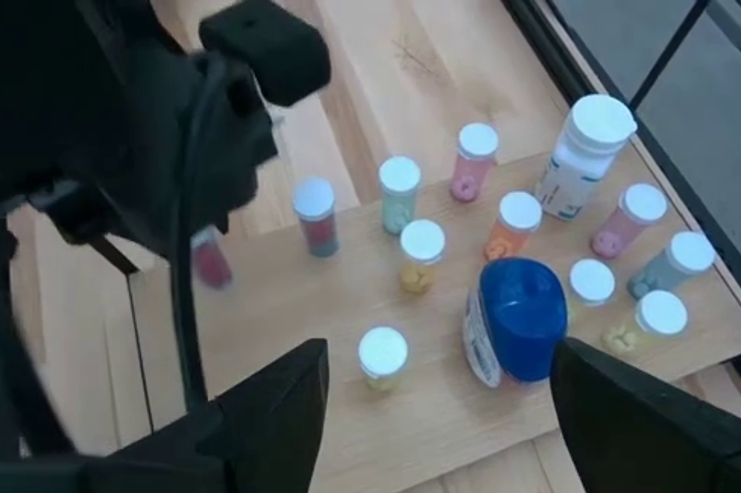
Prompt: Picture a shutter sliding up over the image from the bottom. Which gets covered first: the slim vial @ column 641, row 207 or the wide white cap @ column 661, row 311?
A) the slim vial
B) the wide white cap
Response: B)

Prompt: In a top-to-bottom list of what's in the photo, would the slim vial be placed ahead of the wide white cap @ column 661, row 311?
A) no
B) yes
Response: B)

